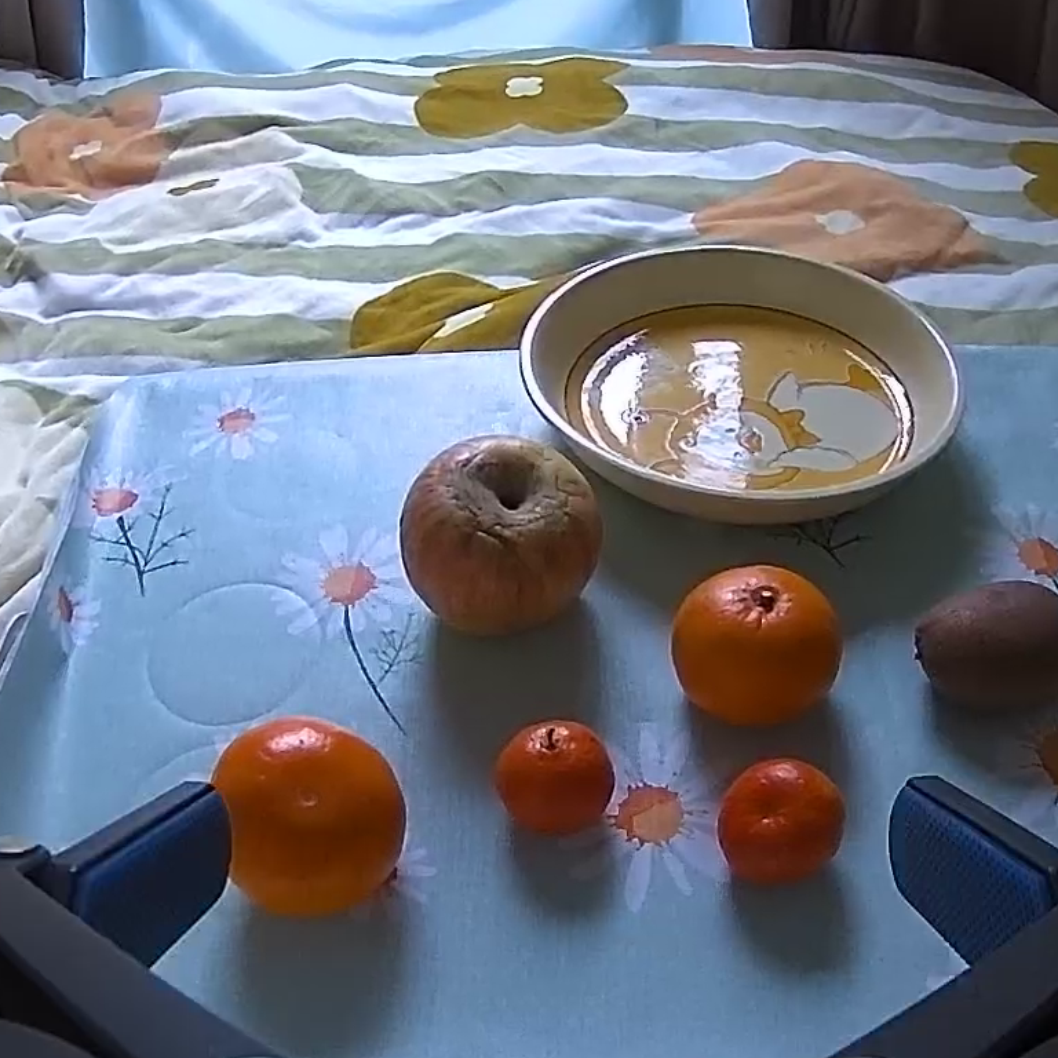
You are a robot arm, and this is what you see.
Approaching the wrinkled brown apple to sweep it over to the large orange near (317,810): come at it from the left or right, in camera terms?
right
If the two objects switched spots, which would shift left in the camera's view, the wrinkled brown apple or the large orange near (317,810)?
the wrinkled brown apple
